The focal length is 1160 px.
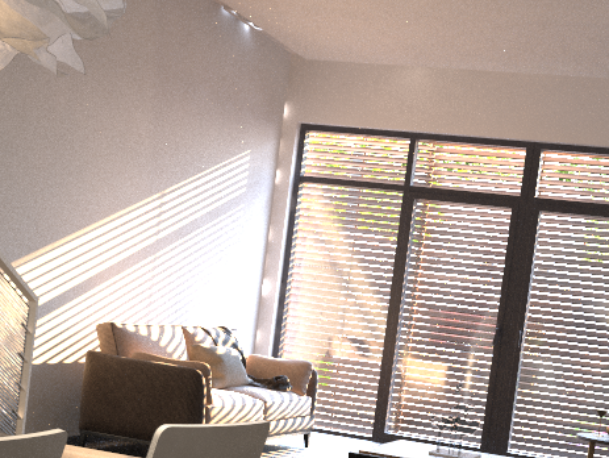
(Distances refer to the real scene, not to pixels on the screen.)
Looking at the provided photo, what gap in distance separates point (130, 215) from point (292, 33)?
2.25 meters

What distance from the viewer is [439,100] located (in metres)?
10.8

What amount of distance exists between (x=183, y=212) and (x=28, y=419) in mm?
2447

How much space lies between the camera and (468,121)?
35.1 ft

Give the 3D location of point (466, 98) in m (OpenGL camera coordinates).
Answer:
(1.48, 1.18, -10.73)

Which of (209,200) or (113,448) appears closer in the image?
(113,448)

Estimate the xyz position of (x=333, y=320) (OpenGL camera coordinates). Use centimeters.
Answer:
(28, -87, -1114)

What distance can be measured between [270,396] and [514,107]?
3.58m

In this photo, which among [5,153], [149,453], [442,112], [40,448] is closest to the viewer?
[40,448]

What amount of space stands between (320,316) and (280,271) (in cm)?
57

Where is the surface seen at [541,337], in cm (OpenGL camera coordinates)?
(214, -97, -1042)

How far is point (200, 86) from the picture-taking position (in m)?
9.72

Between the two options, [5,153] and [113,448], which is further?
[113,448]

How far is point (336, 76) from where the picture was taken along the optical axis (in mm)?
11204

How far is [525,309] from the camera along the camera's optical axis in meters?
10.4

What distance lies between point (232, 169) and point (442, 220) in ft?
6.62

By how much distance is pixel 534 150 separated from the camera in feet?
34.6

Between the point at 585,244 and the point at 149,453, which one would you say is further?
the point at 585,244

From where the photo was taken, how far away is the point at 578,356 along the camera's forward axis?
405 inches

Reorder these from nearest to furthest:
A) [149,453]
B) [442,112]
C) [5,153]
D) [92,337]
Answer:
1. [149,453]
2. [5,153]
3. [92,337]
4. [442,112]

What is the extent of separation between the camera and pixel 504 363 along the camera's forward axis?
34.2ft

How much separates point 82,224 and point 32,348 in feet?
7.36

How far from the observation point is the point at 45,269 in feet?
25.8
